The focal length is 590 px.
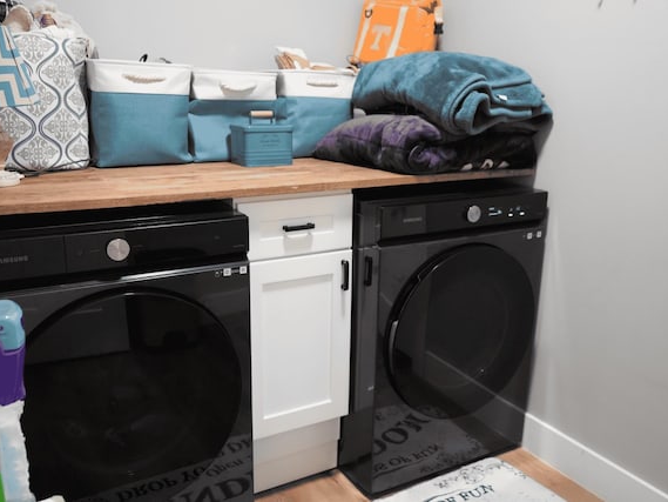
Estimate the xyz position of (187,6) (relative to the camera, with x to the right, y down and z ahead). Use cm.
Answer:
(-50, -83, 201)

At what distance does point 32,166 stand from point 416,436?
1365mm

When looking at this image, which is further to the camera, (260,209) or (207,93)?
(207,93)

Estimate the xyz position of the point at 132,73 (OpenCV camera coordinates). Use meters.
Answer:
(-0.59, -0.52, 1.73)

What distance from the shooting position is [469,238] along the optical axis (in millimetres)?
1788

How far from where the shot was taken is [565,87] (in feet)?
5.95

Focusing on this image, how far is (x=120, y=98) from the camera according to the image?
5.63 feet

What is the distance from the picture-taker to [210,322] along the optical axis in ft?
4.72

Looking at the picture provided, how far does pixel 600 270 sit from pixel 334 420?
944 millimetres

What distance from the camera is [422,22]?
220 cm

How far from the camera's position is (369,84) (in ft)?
6.52

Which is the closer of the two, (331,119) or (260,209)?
(260,209)

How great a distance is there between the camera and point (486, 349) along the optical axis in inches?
75.8

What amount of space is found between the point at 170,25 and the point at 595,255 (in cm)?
157

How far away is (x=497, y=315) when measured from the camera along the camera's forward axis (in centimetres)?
191

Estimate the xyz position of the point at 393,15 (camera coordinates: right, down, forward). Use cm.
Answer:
(22, -88, 221)

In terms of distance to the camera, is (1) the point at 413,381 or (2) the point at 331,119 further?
(2) the point at 331,119

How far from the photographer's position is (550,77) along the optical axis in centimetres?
186

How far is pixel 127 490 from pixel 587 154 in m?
1.58

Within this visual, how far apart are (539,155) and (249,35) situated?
1105 mm

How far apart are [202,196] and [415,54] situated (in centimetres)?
88
